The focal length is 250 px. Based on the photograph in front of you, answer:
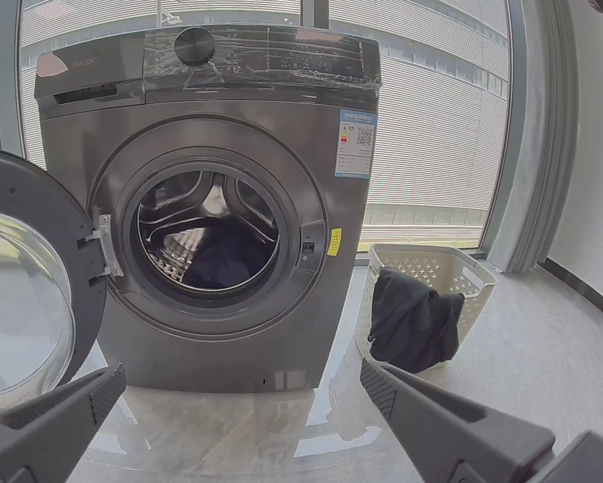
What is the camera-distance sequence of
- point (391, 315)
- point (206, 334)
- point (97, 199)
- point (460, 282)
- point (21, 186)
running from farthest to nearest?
point (460, 282) > point (391, 315) > point (206, 334) > point (97, 199) > point (21, 186)

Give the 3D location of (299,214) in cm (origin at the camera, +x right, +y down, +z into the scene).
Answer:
(-0.3, -4.7, 44.7)

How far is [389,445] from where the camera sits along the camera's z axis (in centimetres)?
54.4

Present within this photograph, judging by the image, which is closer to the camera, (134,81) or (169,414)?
(134,81)

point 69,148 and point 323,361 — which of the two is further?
point 323,361

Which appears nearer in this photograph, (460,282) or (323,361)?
(323,361)

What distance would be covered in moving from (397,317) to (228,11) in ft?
4.155

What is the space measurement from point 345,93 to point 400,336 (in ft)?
1.813

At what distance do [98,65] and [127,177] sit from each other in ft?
0.626

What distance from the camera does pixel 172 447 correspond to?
1.448ft

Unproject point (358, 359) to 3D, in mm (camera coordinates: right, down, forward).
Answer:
(206, 393, 819)

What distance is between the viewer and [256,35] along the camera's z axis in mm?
305

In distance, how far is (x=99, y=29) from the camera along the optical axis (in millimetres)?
677

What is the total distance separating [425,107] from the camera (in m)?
1.237

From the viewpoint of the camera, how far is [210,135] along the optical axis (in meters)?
0.356

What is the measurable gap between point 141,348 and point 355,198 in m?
0.571

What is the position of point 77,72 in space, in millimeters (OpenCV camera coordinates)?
(-327, -270, 239)

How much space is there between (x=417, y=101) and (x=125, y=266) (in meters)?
1.481

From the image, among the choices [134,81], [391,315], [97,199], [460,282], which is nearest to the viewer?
[134,81]

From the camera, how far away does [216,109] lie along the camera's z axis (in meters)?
0.333

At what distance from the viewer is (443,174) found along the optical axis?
1.420 metres

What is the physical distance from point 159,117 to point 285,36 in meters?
0.227

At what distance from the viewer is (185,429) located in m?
0.493
